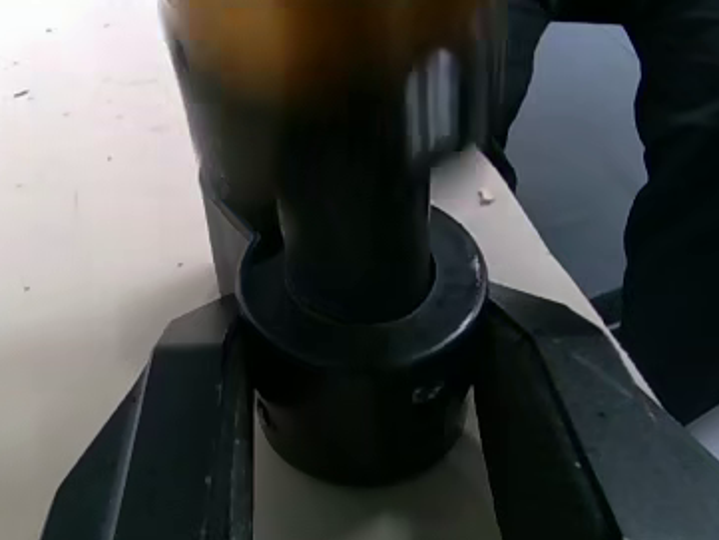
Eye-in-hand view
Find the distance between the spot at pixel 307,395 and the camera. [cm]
8.3 centimeters

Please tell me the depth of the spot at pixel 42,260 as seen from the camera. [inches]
4.6 inches

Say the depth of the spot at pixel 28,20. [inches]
6.2 inches

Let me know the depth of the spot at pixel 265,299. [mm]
84 millimeters

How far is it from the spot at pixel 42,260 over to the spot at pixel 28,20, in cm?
6.9 centimeters

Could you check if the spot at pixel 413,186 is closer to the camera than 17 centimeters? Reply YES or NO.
YES

